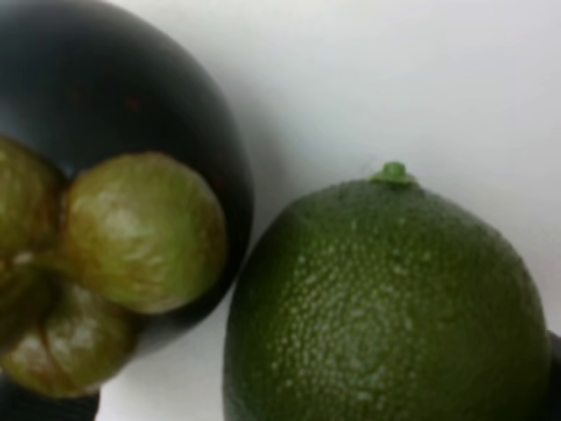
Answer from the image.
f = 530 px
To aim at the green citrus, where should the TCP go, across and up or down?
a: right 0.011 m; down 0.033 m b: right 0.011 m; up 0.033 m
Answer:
b
